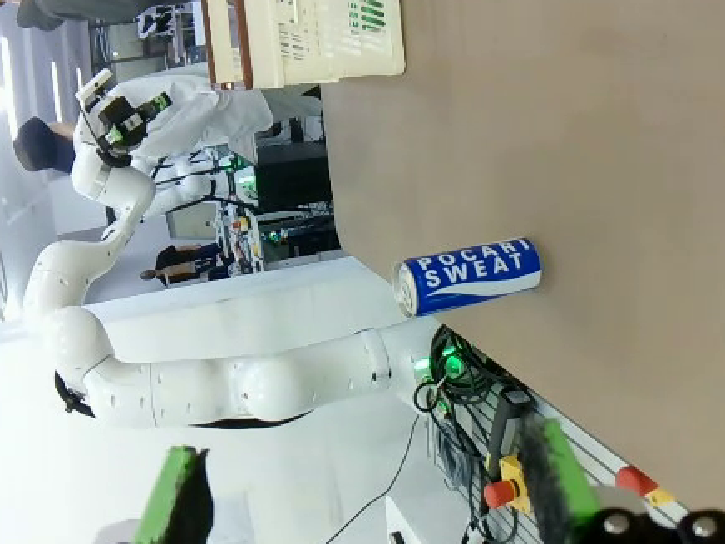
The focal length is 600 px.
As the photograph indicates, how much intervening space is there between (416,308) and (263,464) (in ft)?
6.047

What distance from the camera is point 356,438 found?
7.467 feet

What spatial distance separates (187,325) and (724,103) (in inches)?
72.73

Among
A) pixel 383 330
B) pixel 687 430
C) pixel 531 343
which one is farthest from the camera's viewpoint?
pixel 383 330

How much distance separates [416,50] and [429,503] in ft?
3.064

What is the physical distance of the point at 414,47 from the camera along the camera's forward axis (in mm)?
694

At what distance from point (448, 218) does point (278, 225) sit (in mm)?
3162

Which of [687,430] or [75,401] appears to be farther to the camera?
[75,401]

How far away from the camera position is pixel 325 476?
227.2cm

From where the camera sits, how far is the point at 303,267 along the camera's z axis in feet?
7.304

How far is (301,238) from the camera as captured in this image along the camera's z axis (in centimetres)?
383.8

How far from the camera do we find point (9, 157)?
3.935 m

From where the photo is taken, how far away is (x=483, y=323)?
66.9cm

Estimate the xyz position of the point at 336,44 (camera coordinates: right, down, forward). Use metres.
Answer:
(-0.032, -0.277, 0.692)

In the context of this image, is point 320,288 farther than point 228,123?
Yes

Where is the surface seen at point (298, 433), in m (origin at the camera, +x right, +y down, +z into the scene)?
(-0.242, 0.606, 2.186)

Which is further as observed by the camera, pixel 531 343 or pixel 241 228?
pixel 241 228

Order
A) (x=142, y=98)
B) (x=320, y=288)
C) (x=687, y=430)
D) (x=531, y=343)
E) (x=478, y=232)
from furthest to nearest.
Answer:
1. (x=320, y=288)
2. (x=142, y=98)
3. (x=478, y=232)
4. (x=531, y=343)
5. (x=687, y=430)

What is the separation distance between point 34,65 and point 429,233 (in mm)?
5317

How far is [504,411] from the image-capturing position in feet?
2.841

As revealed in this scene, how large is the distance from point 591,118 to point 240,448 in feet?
6.393

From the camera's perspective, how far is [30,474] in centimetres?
183.4

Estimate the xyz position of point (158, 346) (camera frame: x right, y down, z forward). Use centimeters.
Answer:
(-68.7, 25.0, 192.8)
